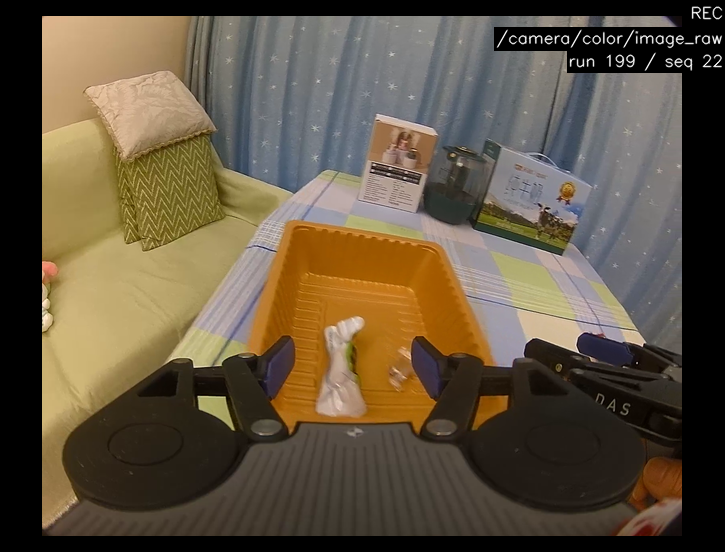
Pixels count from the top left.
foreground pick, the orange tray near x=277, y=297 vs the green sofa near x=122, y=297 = The orange tray.
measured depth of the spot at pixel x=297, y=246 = 37 cm.
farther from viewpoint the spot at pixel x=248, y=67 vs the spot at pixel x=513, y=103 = The spot at pixel x=248, y=67.
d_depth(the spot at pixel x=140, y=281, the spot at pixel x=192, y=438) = 69 cm.
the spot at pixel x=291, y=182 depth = 119 cm.
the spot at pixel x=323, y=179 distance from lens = 71 cm.
